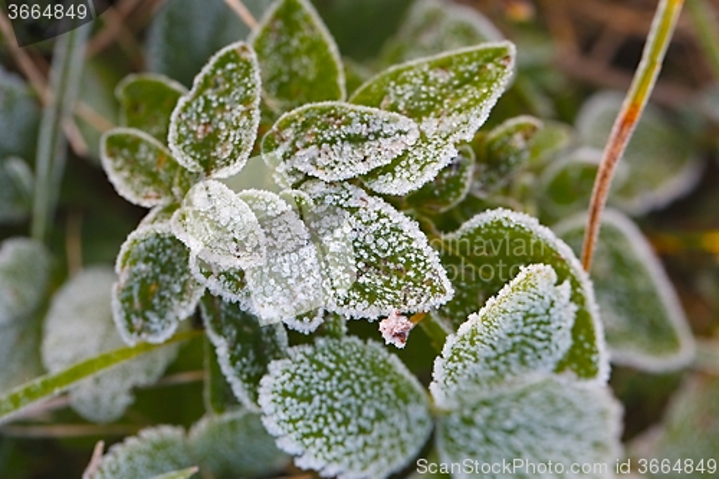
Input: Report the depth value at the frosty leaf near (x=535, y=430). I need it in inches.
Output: Approximately 4.7 inches
